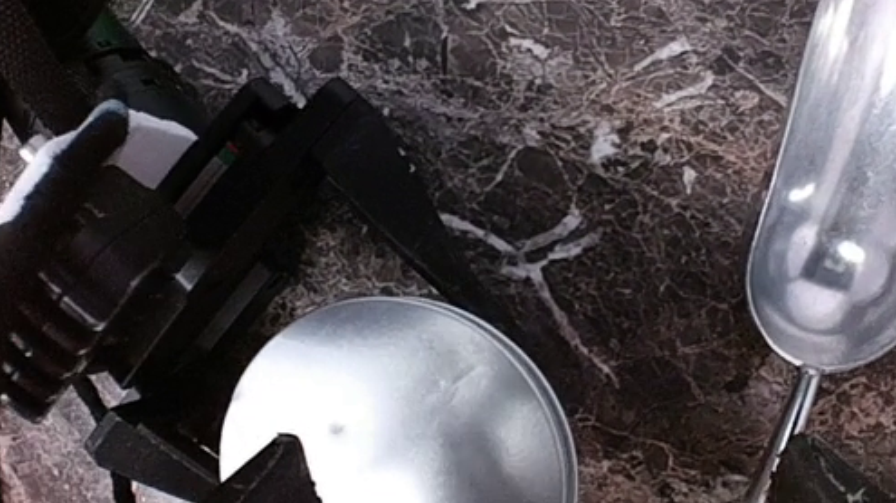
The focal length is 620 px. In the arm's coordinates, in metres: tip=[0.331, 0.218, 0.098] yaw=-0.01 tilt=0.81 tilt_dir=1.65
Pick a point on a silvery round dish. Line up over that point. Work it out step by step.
Silvery round dish: at (433, 429)
Going straight down, the gripper lands at: (558, 457)
Offset right in the image ≈ -0.026 m
Offset up in the image ≈ 0.006 m
Image right, in the arm's axes = (cos(yaw), sin(yaw)) = (cos(-0.01), sin(-0.01)) = (1.000, -0.010)
Image up, in the arm's axes = (-sin(yaw), cos(yaw)) = (0.010, 1.000)
Move = offset right × image right + offset up × image up = -0.026 × (1.000, -0.010) + 0.006 × (0.010, 1.000) = (-0.026, 0.006) m
Goal = tip + move = (0.331, 0.218) + (-0.026, 0.006) = (0.305, 0.224) m
Length of the move = √((-0.026)² + 0.006²) = 0.027 m
Lined up before moving (within 0.02 m)? 0.027 ≥ 0.02, so no
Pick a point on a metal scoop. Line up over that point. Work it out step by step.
Metal scoop: at (858, 218)
Going straight down, the gripper lands at: (558, 457)
Offset right in the image ≈ 0.082 m
Offset up in the image ≈ 0.056 m
Image right, in the arm's axes = (cos(yaw), sin(yaw)) = (cos(-0.01), sin(-0.01)) = (1.000, -0.010)
Image up, in the arm's axes = (-sin(yaw), cos(yaw)) = (0.010, 1.000)
Move = offset right × image right + offset up × image up = 0.082 × (1.000, -0.010) + 0.056 × (0.010, 1.000) = (0.083, 0.055) m
Goal = tip + move = (0.331, 0.218) + (0.083, 0.055) = (0.414, 0.273) m
Length of the move = √(0.083² + 0.055²) = 0.100 m
Lined up before moving (within 0.02 m)? 0.100 ≥ 0.02, so no
